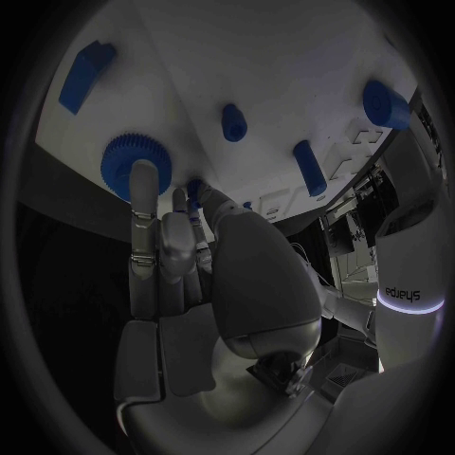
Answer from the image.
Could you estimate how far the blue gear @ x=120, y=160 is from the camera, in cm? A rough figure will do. Around 7 centimeters
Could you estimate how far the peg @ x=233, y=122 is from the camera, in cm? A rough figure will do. Around 6 centimeters
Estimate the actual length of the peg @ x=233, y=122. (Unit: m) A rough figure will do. Around 0.02 meters
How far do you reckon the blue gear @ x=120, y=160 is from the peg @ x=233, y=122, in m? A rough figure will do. Around 0.08 meters
